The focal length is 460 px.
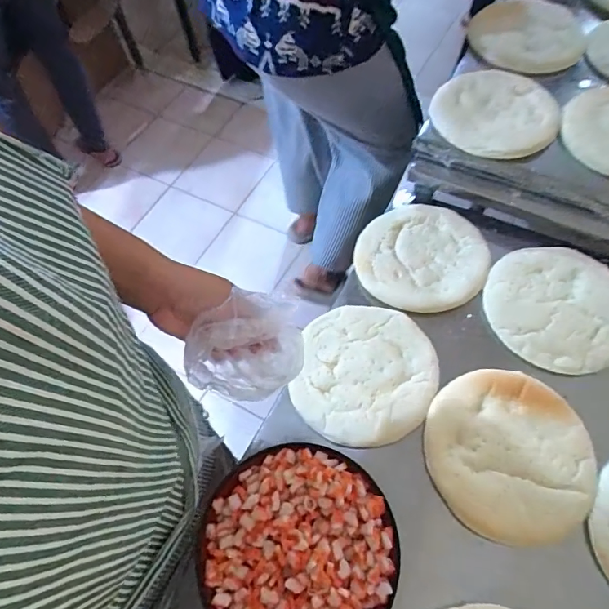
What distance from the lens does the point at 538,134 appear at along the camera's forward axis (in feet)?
2.401

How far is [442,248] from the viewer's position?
0.712m

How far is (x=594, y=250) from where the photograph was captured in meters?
0.721

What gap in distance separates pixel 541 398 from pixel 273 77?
0.727 m

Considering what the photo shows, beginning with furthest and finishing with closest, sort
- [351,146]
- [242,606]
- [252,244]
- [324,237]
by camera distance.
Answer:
[252,244], [324,237], [351,146], [242,606]

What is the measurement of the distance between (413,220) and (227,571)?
1.847 feet

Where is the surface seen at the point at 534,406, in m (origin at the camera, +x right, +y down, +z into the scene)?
(0.293, 0.129, 0.589)

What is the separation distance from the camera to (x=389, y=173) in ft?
3.646

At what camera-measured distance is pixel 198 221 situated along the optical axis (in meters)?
1.785

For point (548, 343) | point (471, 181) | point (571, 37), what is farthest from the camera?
point (571, 37)

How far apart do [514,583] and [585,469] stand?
270 millimetres

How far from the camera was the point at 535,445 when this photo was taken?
565mm

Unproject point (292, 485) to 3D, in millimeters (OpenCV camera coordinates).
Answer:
(-14, 213, 545)

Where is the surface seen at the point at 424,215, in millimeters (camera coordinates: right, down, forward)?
(196, -145, 752)

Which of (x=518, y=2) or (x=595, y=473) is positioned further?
(x=518, y=2)

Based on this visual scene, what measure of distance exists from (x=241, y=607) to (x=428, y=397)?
1.069 ft

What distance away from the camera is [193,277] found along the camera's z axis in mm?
417

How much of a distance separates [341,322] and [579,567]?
495 mm

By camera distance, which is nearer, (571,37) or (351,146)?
(571,37)

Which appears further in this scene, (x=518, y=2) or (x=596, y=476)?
(x=518, y=2)

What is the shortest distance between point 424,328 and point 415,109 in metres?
0.551

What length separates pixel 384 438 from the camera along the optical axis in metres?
0.584

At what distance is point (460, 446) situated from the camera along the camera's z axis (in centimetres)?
57.0
